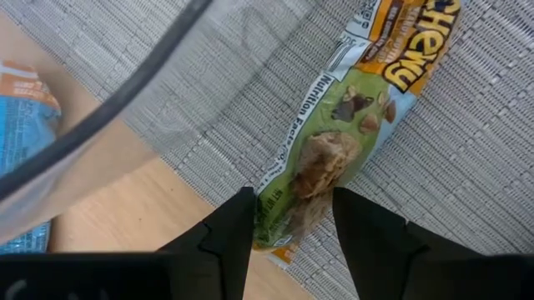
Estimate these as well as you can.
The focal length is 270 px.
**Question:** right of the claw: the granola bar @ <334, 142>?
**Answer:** yes

